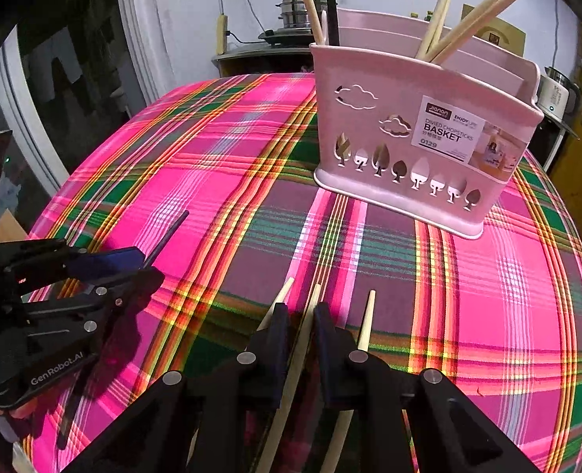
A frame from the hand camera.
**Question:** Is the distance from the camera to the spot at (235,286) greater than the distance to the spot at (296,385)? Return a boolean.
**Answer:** true

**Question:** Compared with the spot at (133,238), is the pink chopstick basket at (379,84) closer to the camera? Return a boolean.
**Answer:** true

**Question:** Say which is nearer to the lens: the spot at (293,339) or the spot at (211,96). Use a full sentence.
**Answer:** Between the spot at (293,339) and the spot at (211,96), the one more in the foreground is the spot at (293,339).

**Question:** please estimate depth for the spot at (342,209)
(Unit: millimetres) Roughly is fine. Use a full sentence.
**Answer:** The image puts the spot at (342,209) at a depth of 170 millimetres.

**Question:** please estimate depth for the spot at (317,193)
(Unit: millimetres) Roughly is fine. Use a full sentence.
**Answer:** The distance between the lens and the spot at (317,193) is 182 millimetres.

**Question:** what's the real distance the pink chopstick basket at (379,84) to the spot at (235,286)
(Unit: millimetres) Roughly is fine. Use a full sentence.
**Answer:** A string stretched from the pink chopstick basket at (379,84) to the spot at (235,286) would measure 143 millimetres.

